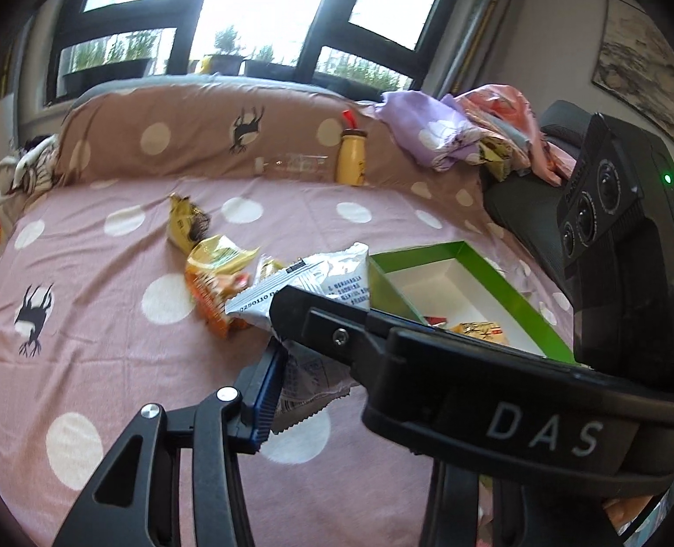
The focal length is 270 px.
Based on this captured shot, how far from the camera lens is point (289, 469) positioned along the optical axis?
0.161 meters

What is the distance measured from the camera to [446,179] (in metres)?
0.753

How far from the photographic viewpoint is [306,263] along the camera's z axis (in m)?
0.127

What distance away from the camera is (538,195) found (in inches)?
27.32

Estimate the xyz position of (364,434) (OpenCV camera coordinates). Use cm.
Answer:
(2.3, 13.6, 19.7)

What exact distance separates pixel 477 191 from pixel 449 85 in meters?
0.712

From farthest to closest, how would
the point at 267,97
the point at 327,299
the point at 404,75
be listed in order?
the point at 404,75 → the point at 267,97 → the point at 327,299

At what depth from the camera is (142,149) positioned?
1.325 feet

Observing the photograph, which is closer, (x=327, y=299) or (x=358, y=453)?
(x=327, y=299)

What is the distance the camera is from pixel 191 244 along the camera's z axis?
0.292 meters

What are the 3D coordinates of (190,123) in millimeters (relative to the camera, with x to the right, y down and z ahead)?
(-305, -312, 434)

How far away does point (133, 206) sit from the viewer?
0.326m

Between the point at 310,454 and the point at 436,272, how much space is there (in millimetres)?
314

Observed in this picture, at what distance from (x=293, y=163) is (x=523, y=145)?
0.712 metres

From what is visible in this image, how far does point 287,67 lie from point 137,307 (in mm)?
1236

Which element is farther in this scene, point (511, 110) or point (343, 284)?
point (511, 110)

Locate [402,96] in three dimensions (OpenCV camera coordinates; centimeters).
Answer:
(18.2, -49.9, 62.3)

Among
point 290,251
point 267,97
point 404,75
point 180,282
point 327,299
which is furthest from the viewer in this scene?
point 404,75

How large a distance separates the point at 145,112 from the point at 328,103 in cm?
42.5

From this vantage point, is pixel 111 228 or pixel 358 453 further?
pixel 111 228

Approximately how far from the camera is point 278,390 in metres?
0.087

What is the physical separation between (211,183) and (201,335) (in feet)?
1.064

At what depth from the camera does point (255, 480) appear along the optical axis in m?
0.147
